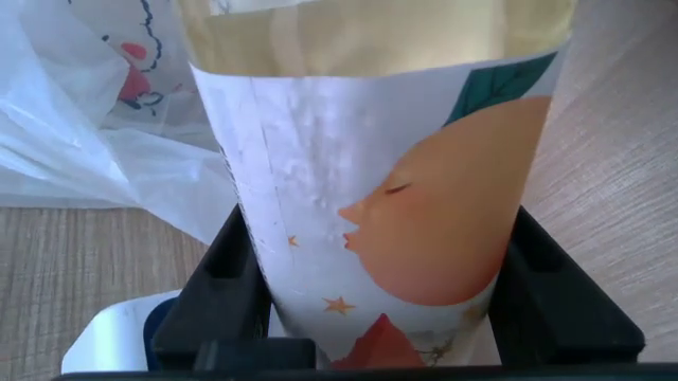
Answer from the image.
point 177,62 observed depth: 262 millimetres.
